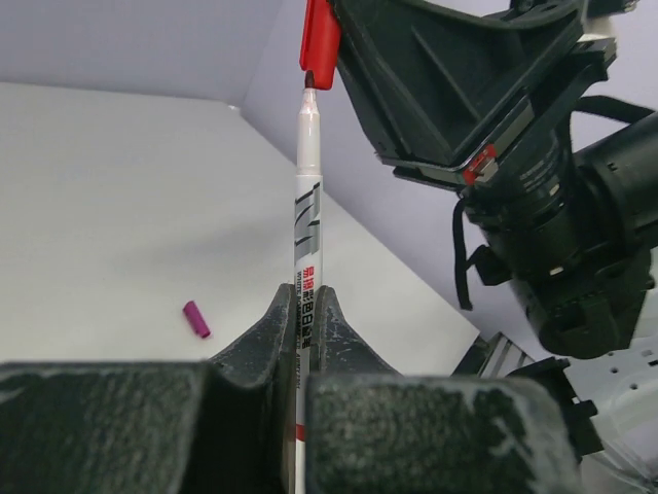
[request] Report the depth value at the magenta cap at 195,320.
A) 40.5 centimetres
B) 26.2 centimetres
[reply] A
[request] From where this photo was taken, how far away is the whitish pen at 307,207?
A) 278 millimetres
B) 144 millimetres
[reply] B
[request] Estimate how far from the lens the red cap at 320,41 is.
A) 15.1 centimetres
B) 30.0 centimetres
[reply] A
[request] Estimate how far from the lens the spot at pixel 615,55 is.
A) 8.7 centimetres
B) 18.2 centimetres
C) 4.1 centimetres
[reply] B
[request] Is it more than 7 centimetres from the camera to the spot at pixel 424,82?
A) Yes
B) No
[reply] A
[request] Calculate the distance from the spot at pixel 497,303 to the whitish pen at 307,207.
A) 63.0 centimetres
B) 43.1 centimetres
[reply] A
